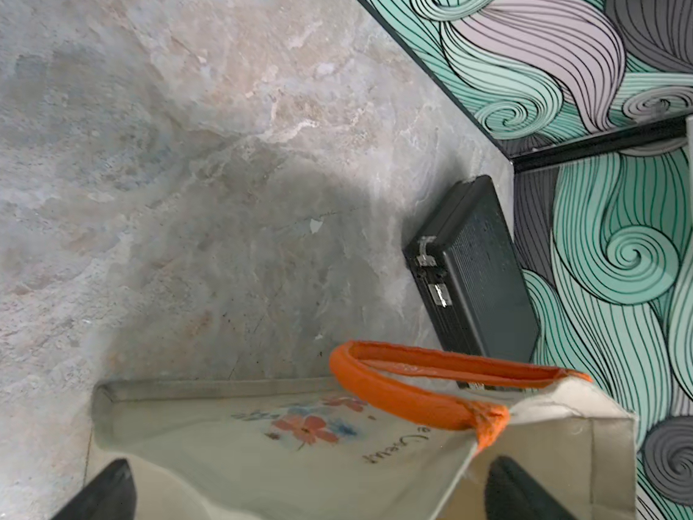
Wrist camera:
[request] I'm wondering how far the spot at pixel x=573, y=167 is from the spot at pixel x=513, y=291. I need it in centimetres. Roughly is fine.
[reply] Approximately 37 cm
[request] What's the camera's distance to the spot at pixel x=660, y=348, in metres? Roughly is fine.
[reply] Approximately 0.76 m
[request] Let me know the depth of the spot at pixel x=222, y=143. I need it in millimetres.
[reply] Approximately 368 mm
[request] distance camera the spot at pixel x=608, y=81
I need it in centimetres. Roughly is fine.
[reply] Approximately 73 cm
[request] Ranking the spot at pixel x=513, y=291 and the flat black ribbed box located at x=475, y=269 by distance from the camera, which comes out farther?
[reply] The spot at pixel x=513, y=291
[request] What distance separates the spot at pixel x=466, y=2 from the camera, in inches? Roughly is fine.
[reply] Approximately 23 in
